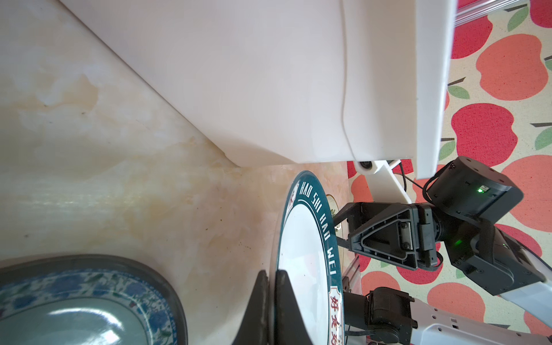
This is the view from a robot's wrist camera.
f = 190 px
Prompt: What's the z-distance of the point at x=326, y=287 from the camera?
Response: 207 millimetres.

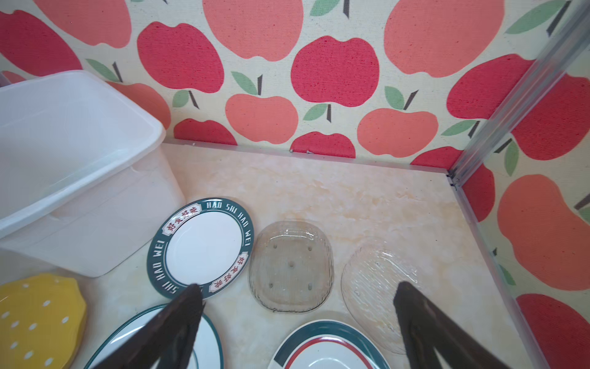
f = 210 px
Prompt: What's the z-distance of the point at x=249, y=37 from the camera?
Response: 418 millimetres.

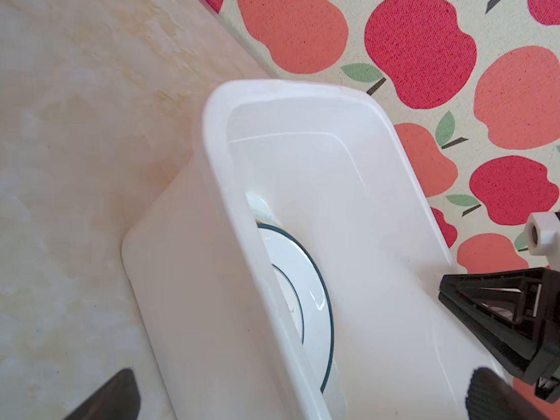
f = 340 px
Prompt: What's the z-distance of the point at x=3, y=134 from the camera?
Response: 271 millimetres.

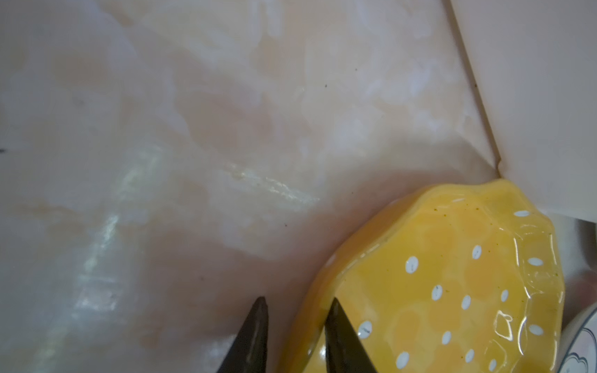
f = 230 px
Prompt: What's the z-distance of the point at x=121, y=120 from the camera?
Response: 72 millimetres.

